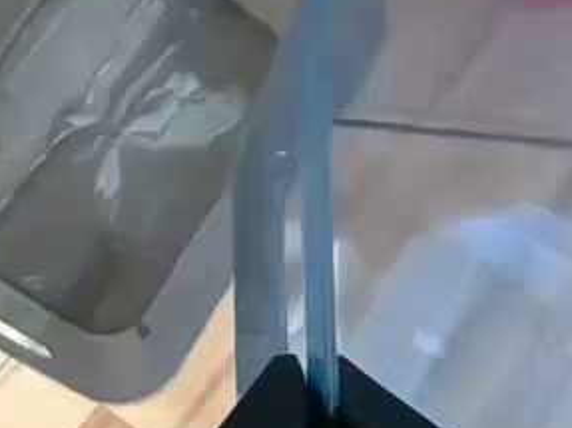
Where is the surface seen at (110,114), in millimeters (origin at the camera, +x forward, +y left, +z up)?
(300, 81, 46)

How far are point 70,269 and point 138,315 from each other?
0.038 m

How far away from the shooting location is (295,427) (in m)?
0.077

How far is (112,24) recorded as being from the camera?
300 mm

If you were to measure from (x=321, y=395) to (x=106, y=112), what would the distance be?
0.782 feet

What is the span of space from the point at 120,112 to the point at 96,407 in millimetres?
139

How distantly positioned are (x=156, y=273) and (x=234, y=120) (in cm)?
8.3

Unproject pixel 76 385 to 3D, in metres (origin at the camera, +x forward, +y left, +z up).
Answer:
(0.295, 0.099, -0.081)

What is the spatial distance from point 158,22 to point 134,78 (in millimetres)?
28

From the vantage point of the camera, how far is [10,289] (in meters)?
0.285

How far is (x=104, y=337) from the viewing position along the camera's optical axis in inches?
11.77

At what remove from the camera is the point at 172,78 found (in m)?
0.309

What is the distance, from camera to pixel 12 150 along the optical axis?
286 mm

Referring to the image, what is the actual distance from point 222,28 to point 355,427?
0.268 metres

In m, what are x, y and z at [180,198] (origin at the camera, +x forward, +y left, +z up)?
(0.311, 0.051, 0.007)

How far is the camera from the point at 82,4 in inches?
11.63

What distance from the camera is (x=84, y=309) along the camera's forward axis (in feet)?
0.971

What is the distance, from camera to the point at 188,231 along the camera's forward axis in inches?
12.29
